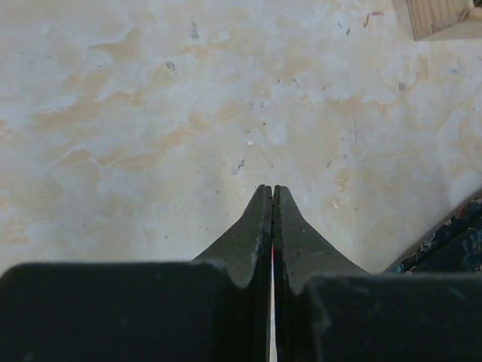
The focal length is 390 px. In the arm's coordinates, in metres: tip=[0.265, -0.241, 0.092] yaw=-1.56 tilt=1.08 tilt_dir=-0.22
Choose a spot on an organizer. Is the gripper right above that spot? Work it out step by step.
Organizer: at (445, 16)
Where the gripper would land: (217, 199)
Offset right in the image ~ 0.148 m
Offset up in the image ~ 0.126 m
Image right, in the arm's axes = (cos(yaw), sin(yaw)) = (cos(-1.56), sin(-1.56)) = (0.011, -1.000)
Image up, in the arm's axes = (-sin(yaw), cos(yaw)) = (1.000, 0.011)
Move = offset right * image right + offset up * image up = 0.148 * (0.011, -1.000) + 0.126 * (1.000, 0.011) = (0.128, -0.147) m
Target = tip + move = (0.265, -0.241) + (0.128, -0.147) = (0.393, -0.388) m
Length of the move = sqrt(0.128**2 + (-0.147)**2) = 0.195 m
Lined up (within 0.02 m)? 0.195 >= 0.02, so no
